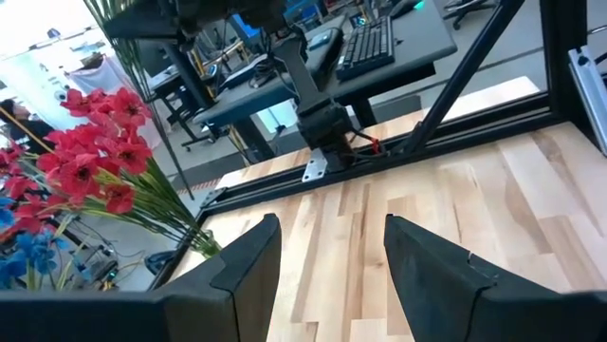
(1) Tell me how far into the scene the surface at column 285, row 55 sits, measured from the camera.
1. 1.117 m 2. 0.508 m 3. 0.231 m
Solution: 2. 0.508 m
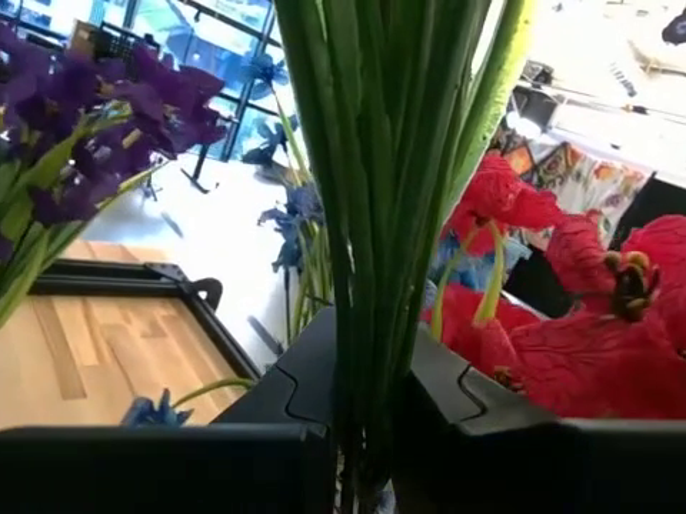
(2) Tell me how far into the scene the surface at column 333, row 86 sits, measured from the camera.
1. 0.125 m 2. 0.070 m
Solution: 2. 0.070 m
